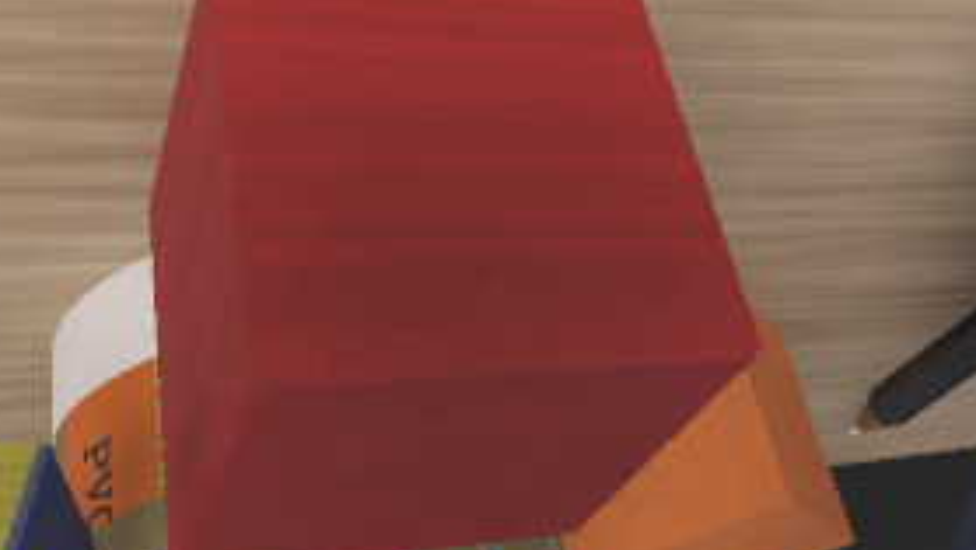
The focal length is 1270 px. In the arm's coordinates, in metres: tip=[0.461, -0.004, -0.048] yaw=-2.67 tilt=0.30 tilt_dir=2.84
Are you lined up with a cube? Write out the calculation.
Cube: at (421, 260)
Going straight down, the gripper lands at: (515, 444)
Error right in the picture: about -0.006 m
Error up in the picture: about 0.021 m
Picture right, in the arm's axes = (cos(yaw), sin(yaw)) = (cos(-2.67), sin(-2.67)) = (-0.891, -0.454)
Picture up, in the arm's axes = (-sin(yaw), cos(yaw)) = (0.454, -0.891)
Move = error right * picture right + error up * picture up = -0.006 * (-0.891, -0.454) + 0.021 * (0.454, -0.891) = (0.015, -0.016) m
New position = tip + move = (0.461, -0.004) + (0.015, -0.016) = (0.476, -0.020) m
Distance to move = sqrt(0.015^2 + (-0.016)^2) = 0.022 m
Lined up (within 0.02 m)? 0.022 >= 0.02, so no
